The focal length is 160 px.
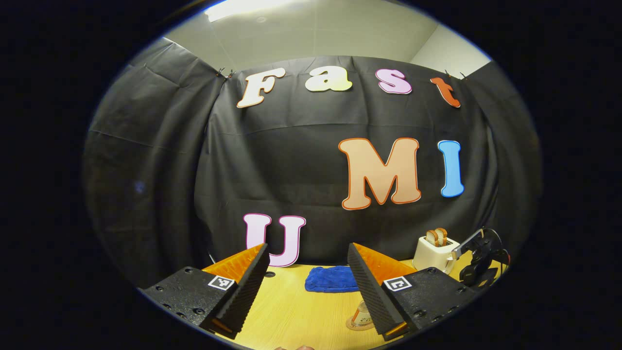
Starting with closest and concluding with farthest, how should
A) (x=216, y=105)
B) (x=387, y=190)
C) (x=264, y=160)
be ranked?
(x=387, y=190) → (x=264, y=160) → (x=216, y=105)

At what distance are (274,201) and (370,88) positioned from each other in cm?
74.2

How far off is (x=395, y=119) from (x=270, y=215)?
718 mm

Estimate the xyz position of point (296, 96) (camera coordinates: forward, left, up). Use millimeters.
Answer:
(643, 69, 433)

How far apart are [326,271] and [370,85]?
3.109ft

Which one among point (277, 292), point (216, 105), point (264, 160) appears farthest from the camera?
point (216, 105)

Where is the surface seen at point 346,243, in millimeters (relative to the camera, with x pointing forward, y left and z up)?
(578, -148, -308)

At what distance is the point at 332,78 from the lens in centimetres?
64.9

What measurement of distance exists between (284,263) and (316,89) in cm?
91.9

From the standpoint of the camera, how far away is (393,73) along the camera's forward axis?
22.83 inches

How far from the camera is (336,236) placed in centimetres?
58.5

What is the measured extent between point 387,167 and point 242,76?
3.702 ft

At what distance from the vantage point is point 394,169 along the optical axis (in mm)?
548

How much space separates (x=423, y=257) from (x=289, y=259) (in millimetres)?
538

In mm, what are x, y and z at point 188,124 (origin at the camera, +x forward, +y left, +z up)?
(602, 663, 329)

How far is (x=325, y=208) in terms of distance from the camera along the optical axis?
1.952ft

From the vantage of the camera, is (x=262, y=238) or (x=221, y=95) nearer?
(x=262, y=238)

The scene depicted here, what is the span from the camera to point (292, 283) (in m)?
0.447

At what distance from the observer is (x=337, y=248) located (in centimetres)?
58.3

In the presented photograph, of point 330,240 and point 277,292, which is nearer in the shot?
point 277,292

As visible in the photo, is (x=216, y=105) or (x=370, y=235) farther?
(x=216, y=105)

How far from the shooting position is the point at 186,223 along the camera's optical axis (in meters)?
0.547

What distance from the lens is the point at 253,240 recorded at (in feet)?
1.931
